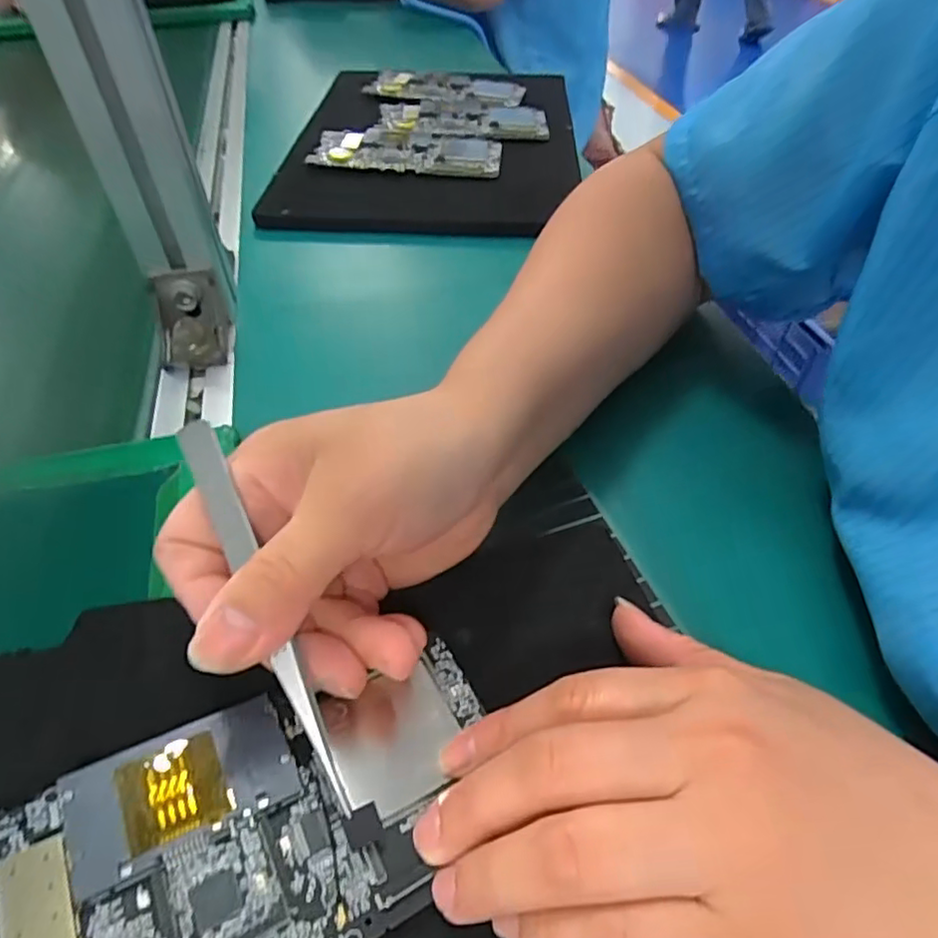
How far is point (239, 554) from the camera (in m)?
0.178
